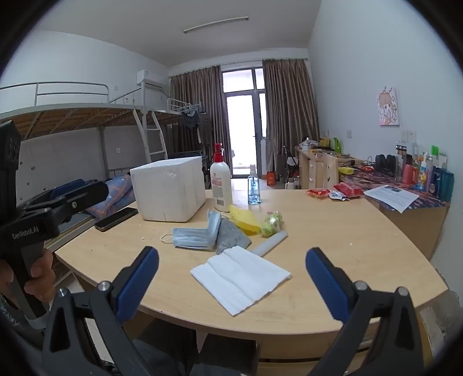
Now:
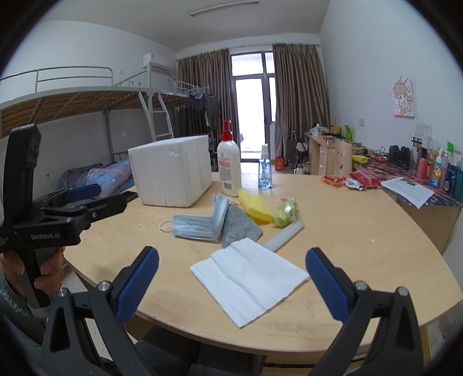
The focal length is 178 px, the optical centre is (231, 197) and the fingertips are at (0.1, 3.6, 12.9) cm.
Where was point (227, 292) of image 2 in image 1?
[221, 288]
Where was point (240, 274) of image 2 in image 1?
[232, 274]
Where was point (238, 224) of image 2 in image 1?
[229, 235]
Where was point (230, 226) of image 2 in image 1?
[223, 237]
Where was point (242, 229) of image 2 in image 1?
[233, 239]
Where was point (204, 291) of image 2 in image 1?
[202, 289]
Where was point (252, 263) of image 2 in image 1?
[242, 266]
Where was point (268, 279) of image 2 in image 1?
[256, 277]
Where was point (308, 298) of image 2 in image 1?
[289, 292]
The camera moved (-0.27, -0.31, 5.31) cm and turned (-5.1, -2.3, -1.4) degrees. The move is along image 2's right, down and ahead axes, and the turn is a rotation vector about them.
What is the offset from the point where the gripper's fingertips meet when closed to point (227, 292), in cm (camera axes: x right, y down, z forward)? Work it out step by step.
Same point in image 1: (221, 288)
Lens distortion: large, but it mostly cancels out here
Without the rotation = (221, 288) rotated by (5.1, 2.3, 1.4) degrees = (226, 269)
Parallax in y = 269 - 292 = -23 px
Pixels from centre = 269 - 197 = 72 px
Depth = (focal length · move down - pixels from centre · move ahead) / parallax = (178 · (-0.31) - 72 · 5.31) / (-23) = (-55.18 - 382.32) / (-23) = -437.5 / (-23) = 19.0 cm
Right of the camera ≈ -0.6 cm
Down from the camera ≈ 11.3 cm
Offset = (right, down, depth) - fingertips = (-0.6, 11.3, 19.0) - (0.1, 3.6, 12.9) = (-0.7, 7.7, 6.1) cm
Would the fingertips close on that exact spot? no
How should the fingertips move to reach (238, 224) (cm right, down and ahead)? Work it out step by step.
Same point in image 1: (229, 235)
Lens distortion: small
Without the rotation = (229, 235) rotated by (5.1, 2.3, 1.4) degrees = (235, 219)
Parallax in y = 219 - 224 = -5 px, too small to triangulate
Depth ≈ 31.7 cm
Right of the camera ≈ 1.1 cm
Down from the camera ≈ 5.0 cm
Offset = (right, down, depth) - fingertips = (1.1, 5.0, 31.7) - (0.1, 3.6, 12.9) = (1.0, 1.4, 18.8) cm
Would the fingertips close on that exact spot? no
